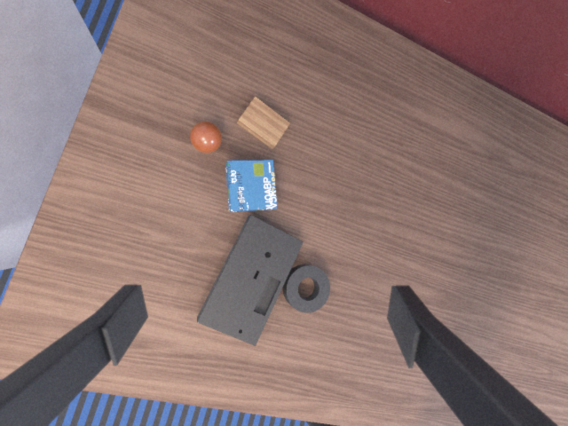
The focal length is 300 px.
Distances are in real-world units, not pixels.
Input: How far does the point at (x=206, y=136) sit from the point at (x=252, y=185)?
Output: 3.3 inches.
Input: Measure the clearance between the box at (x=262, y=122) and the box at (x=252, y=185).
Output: 0.9 inches.
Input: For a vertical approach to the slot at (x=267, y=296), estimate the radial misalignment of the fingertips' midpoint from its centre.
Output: 3.4 inches.
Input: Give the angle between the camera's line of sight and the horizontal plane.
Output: 73°.
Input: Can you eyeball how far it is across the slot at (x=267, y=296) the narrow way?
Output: 0.7 inches.
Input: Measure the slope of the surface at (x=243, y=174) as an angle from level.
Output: 0°.
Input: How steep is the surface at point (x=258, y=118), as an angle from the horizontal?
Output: 0°.
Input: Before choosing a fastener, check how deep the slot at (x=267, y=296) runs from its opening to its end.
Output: 0.3 inches.
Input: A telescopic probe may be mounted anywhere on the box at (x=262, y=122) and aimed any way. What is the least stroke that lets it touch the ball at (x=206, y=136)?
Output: 1.3 inches.
